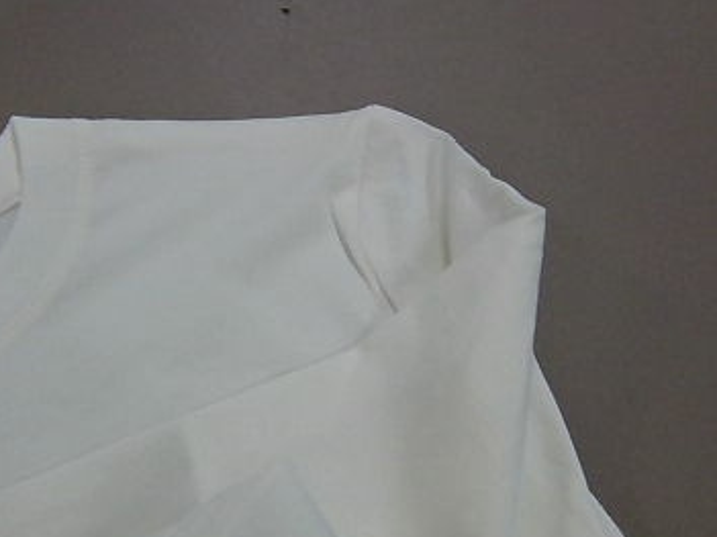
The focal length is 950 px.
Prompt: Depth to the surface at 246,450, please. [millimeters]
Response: about 301 millimetres

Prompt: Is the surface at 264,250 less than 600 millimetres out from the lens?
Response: yes

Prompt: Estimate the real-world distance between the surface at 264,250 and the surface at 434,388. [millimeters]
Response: about 83 millimetres

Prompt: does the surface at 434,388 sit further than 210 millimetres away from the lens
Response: yes

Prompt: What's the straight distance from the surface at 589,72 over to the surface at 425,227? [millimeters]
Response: about 111 millimetres

